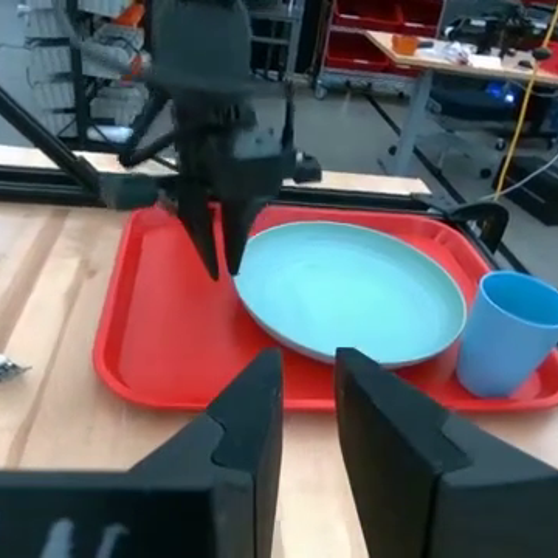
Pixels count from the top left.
Write the position of the blue cup relative to the camera as x, y, z, in cm, using the axes x right, y down, z forward. (20.0, 5.0, 41.9)
